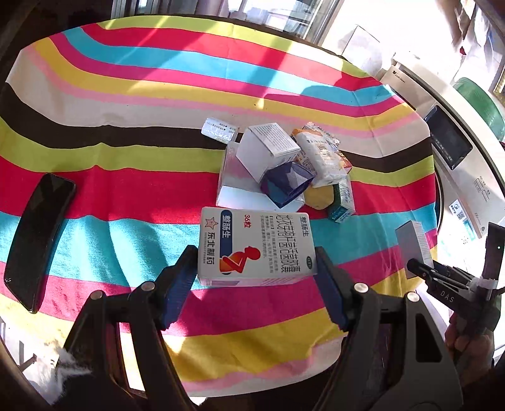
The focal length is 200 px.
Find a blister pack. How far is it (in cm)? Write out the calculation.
Location: (219, 130)
Opposite edges: (215, 140), (223, 121)
Apparent size = sqrt((223 - 215)^2 + (140 - 121)^2) = 21 px
Actual size: about 2.7 cm
Distance = focal length * actual size / apparent size = 200 * 2.7 / 21 = 25.7 cm
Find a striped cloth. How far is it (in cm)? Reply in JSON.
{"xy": [126, 95], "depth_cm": 24.9}
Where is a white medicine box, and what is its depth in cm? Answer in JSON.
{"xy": [257, 247], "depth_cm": 10.1}
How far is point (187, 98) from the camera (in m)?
0.30
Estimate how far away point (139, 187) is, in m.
0.18
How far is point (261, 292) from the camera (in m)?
0.16
